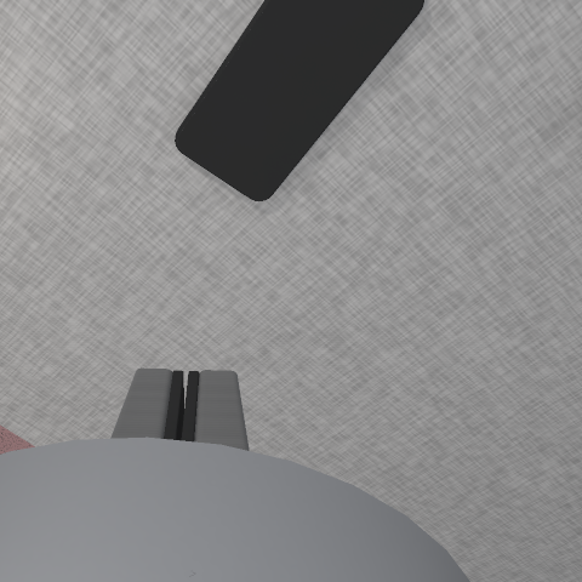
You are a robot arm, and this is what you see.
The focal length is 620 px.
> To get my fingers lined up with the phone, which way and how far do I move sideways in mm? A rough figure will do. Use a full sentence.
The sideways correction needed to align the end effector with the phone is 40 millimetres to the right.
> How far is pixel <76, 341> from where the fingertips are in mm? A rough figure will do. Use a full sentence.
The distance from the fingertips to pixel <76, 341> is 351 millimetres.
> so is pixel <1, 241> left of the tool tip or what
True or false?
True.
